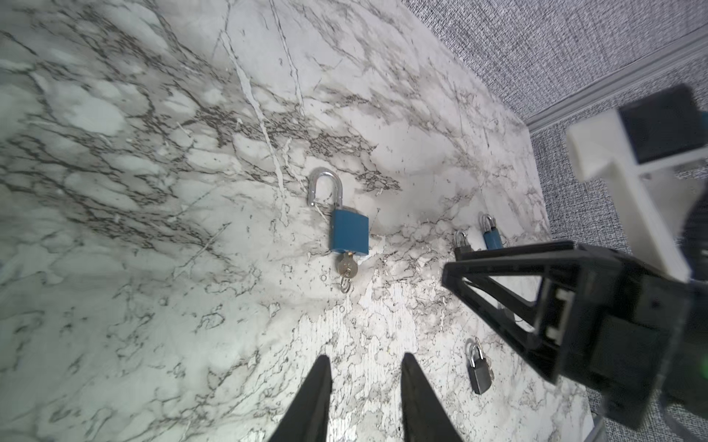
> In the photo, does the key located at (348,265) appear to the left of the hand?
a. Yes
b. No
a. Yes
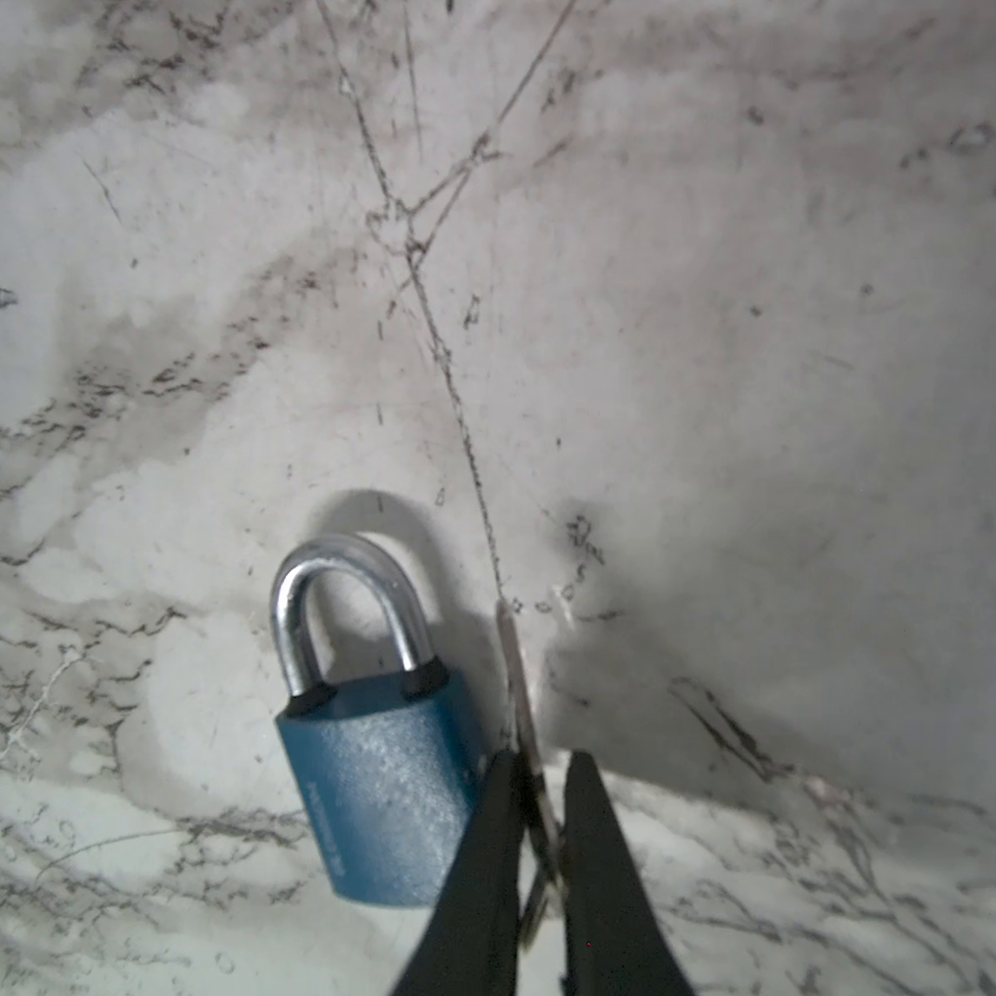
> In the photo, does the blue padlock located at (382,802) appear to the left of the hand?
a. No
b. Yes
b. Yes
